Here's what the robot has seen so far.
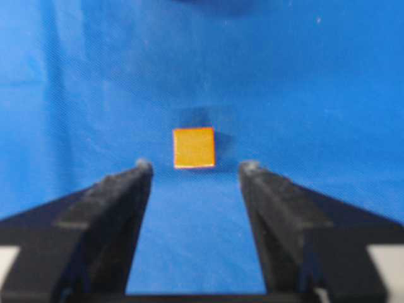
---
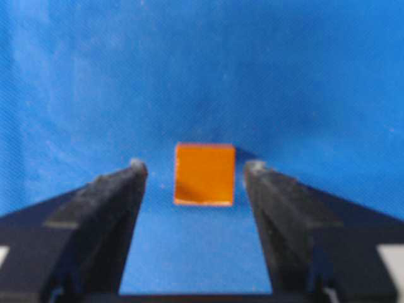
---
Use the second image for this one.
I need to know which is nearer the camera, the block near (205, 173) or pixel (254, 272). the block near (205, 173)
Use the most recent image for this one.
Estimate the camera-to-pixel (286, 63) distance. 7.7 inches
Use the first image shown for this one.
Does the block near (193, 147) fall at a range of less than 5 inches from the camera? no
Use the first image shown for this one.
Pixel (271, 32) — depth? 11.3 inches
